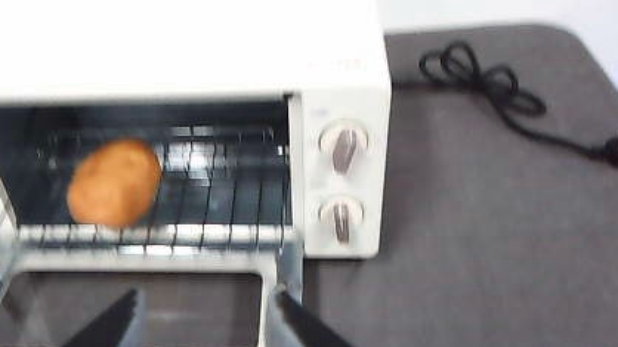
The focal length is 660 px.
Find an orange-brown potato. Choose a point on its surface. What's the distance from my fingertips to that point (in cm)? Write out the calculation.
Where the fingertips would meet: at (212, 303), depth ~ 13.4 cm
Orange-brown potato: at (114, 183), depth ~ 53.6 cm
Forward = object depth - fingertip depth = 53.6 - 13.4 = 40.2 cm
Right of the fingertips ~ -7.9 cm
Down from the fingertips ~ -1.9 cm
Distance = sqrt(forward**2 + right**2 + down**2) = sqrt(40.2**2 + (-7.9)**2 + (-1.9)**2) = 41.0 cm
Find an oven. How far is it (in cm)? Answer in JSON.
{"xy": [249, 73], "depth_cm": 50.1}
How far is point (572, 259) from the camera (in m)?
0.603
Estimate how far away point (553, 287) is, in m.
0.581
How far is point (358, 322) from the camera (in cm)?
56.9
